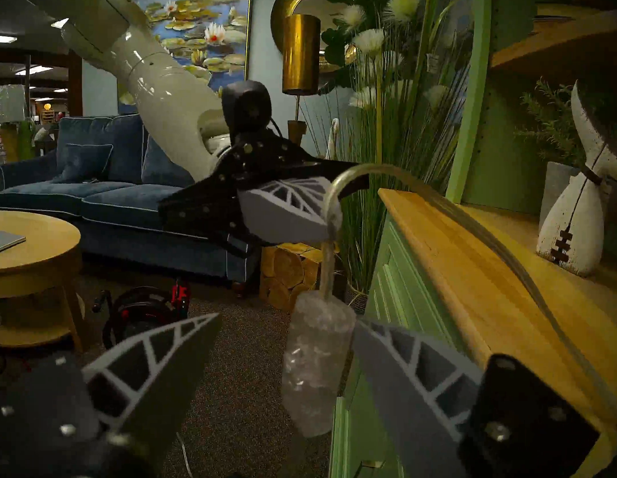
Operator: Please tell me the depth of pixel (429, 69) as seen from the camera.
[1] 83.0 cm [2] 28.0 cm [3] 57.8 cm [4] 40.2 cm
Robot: [1]
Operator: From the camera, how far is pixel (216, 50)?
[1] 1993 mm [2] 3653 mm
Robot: [1]
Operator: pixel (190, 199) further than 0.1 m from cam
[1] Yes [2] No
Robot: [1]
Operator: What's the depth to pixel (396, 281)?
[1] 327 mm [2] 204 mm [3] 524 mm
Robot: [3]
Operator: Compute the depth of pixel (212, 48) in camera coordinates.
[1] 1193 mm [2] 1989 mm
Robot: [2]
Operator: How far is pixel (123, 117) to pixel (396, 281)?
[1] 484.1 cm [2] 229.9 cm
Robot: [2]
